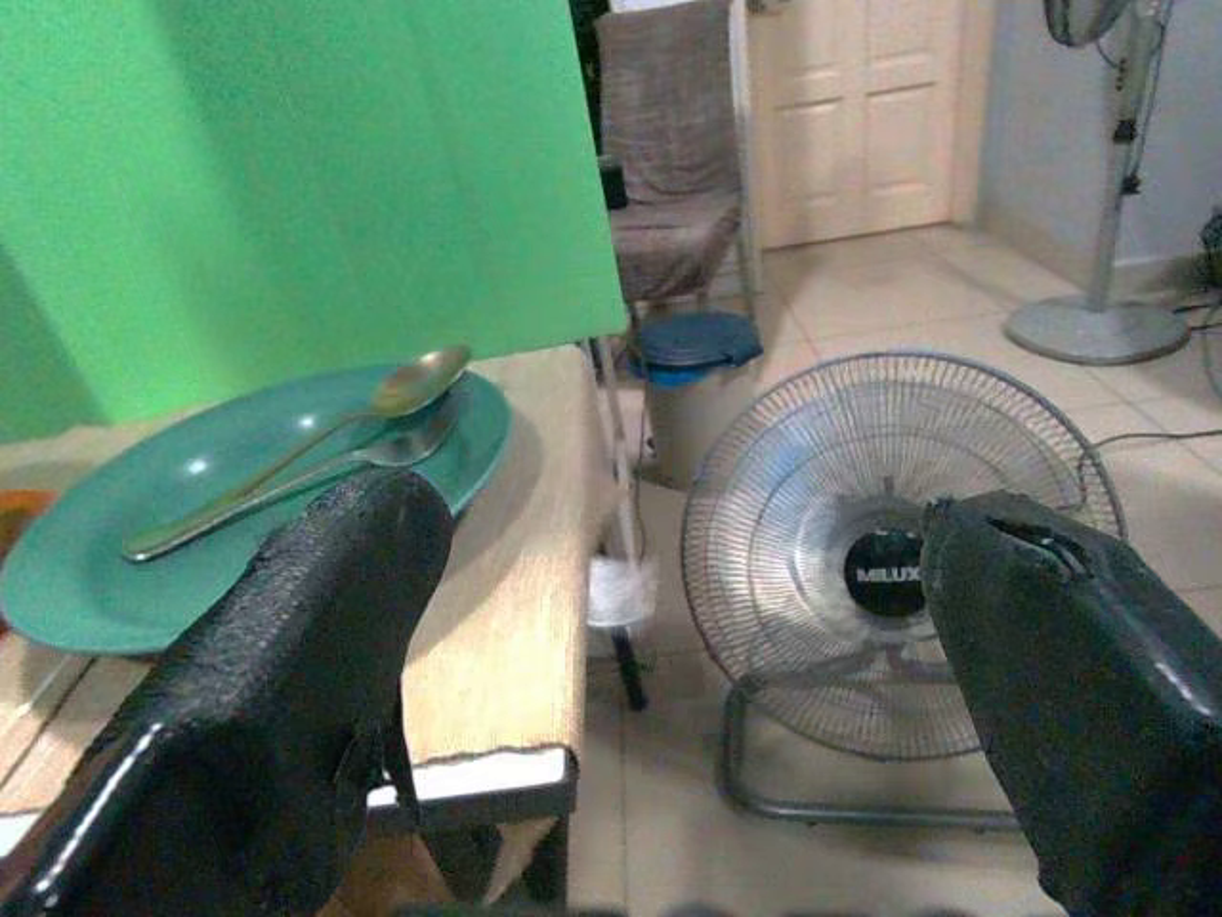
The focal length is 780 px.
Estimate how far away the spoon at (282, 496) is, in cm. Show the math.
True size ≈ 15.6 cm
Edges: (132, 560), (454, 423)
Size in pixels = √((454 − 132)² + (560 − 423)²) = 350 px
Distance from the camera = focal length × true size / size in pixels = 780 × 15.6 / 350 = 34.8 cm
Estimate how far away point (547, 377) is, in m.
0.47
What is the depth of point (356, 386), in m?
0.43
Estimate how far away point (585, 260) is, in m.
0.48
